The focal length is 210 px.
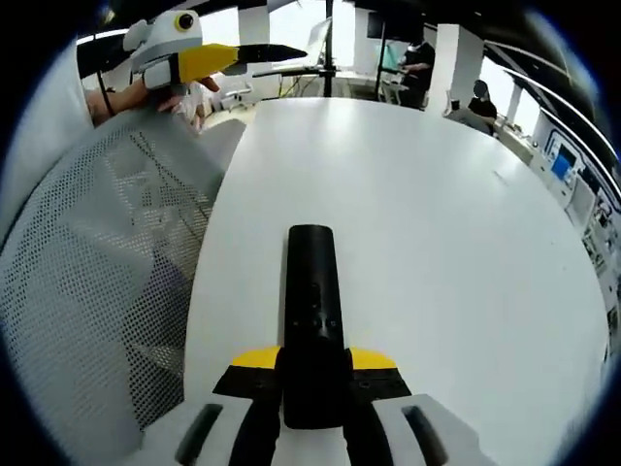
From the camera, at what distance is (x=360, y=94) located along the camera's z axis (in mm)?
1724

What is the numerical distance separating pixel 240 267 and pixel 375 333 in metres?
0.120

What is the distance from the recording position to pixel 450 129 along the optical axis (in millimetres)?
481

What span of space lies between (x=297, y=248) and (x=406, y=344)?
107 millimetres

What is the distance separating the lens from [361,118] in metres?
0.415

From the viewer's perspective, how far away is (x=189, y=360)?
0.114 metres

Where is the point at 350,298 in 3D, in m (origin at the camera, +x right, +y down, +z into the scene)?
(0.029, 0.037, 0.150)

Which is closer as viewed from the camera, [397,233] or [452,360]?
[452,360]

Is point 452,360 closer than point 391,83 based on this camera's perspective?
Yes

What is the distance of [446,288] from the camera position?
15.2cm

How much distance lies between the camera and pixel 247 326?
0.136 metres

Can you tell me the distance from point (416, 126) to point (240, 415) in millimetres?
622

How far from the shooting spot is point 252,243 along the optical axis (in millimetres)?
181

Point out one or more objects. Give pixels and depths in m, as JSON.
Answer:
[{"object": "bench", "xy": [437, 223], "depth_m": 0.201}, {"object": "remote control", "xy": [312, 335], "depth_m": 0.107}]

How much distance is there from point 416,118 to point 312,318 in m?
0.674

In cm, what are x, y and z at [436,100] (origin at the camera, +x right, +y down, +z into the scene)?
(228.2, -273.7, 248.0)

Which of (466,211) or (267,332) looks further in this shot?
(466,211)

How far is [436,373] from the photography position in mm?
110
